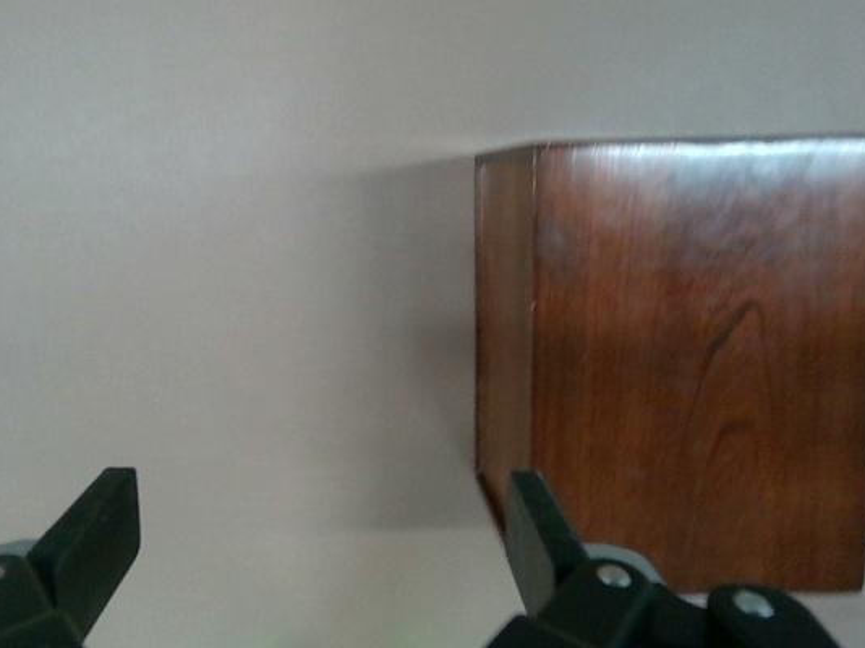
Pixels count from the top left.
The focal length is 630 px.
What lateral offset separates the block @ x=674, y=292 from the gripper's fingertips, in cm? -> Right: 23.1 centimeters
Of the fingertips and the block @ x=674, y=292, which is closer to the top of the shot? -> The block @ x=674, y=292
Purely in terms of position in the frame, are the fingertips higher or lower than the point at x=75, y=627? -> Higher
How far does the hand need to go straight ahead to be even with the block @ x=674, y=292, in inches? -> 11.1 inches
